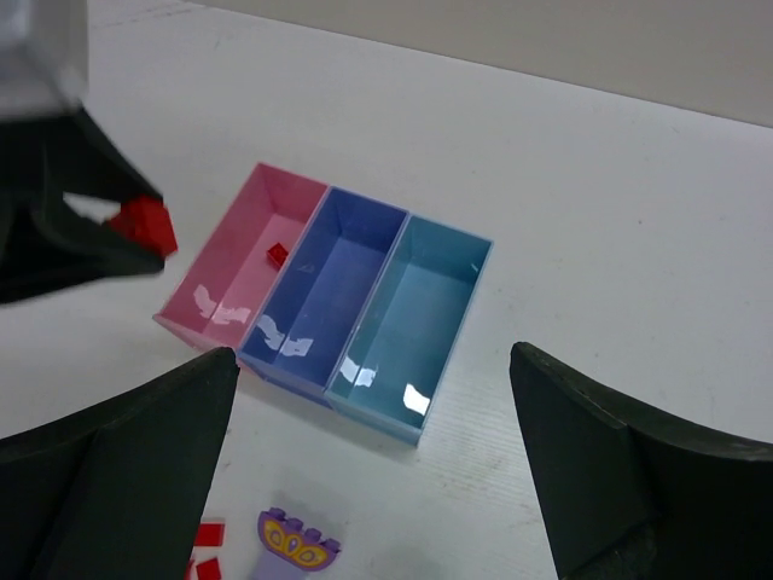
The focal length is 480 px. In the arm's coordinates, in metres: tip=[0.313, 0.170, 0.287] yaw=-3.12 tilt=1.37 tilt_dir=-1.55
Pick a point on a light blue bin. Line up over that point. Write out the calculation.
Light blue bin: pixel (384, 383)
Where the gripper would land: (394, 473)
Offset right in the picture ≈ -0.006 m
Offset up in the picture ≈ 0.072 m
Picture right, in the arm's axes = (cos(yaw), sin(yaw)) = (cos(-3.12), sin(-3.12)) = (-1.000, -0.022)
Picture up, in the arm's axes = (-sin(yaw), cos(yaw)) = (0.022, -1.000)
Move = offset right * picture right + offset up * picture up = -0.006 * (-1.000, -0.022) + 0.072 * (0.022, -1.000) = (0.008, -0.072) m
Goal = tip + move = (0.313, 0.170) + (0.008, -0.072) = (0.321, 0.098) m
Length of the move = sqrt(0.008^2 + (-0.072)^2) = 0.072 m
Lined up already (within 0.02 m)? 0.072 >= 0.02, so no
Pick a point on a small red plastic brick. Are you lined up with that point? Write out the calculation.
Small red plastic brick: pixel (272, 253)
Where the gripper would land: (394, 473)
Offset right in the picture ≈ -0.112 m
Offset up in the picture ≈ 0.196 m
Picture right, in the arm's axes = (cos(yaw), sin(yaw)) = (cos(-3.12), sin(-3.12)) = (-1.000, -0.022)
Picture up, in the arm's axes = (-sin(yaw), cos(yaw)) = (0.022, -1.000)
Move = offset right * picture right + offset up * picture up = -0.112 * (-1.000, -0.022) + 0.196 * (0.022, -1.000) = (0.116, -0.194) m
Goal = tip + move = (0.313, 0.170) + (0.116, -0.194) = (0.429, -0.024) m
Length of the move = sqrt(0.116^2 + (-0.194)^2) = 0.226 m
Lined up (within 0.02 m)? 0.226 >= 0.02, so no
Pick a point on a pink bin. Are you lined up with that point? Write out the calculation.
Pink bin: pixel (210, 311)
Where the gripper would land: (394, 473)
Offset right in the picture ≈ -0.164 m
Offset up in the picture ≈ 0.139 m
Picture right, in the arm's axes = (cos(yaw), sin(yaw)) = (cos(-3.12), sin(-3.12)) = (-1.000, -0.022)
Picture up, in the arm's axes = (-sin(yaw), cos(yaw)) = (0.022, -1.000)
Move = offset right * picture right + offset up * picture up = -0.164 * (-1.000, -0.022) + 0.139 * (0.022, -1.000) = (0.167, -0.135) m
Goal = tip + move = (0.313, 0.170) + (0.167, -0.135) = (0.480, 0.035) m
Length of the move = sqrt(0.167^2 + (-0.135)^2) = 0.215 m
Lined up (within 0.02 m)? 0.215 >= 0.02, so no
